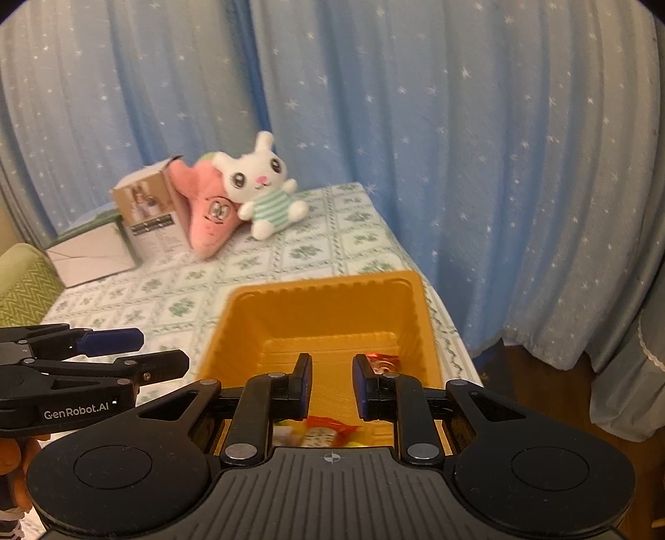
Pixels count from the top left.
**Between the point at (287, 293) and the point at (302, 218), what's closest to the camera?**
point at (287, 293)

**Which of these is closer to the viewer: the point at (291, 358) or the point at (341, 77)?**
point at (291, 358)

**Looking at this photo, what's the depth of the point at (252, 136) (millimeters)? Leave out the unit.**
656

**Please report the distance between the lens and the point at (101, 290). In millimeters, please. Leave out the unit.**
549

**Is the point at (164, 299) less than 1000 mm from the camera? Write 1 for yes and 0 for no.**
1

